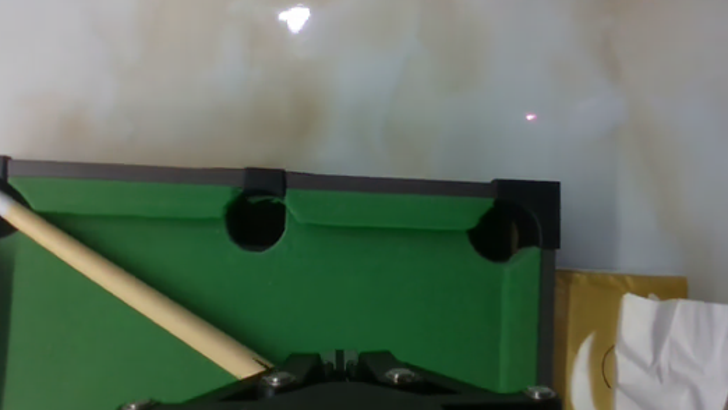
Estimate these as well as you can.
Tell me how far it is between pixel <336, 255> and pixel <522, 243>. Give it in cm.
The distance is about 11 centimeters.
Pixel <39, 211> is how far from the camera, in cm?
Maybe 35 centimeters.
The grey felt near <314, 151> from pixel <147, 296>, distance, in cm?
I can't spot any grey felt.
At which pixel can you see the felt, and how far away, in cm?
<89, 325>, 36 centimeters
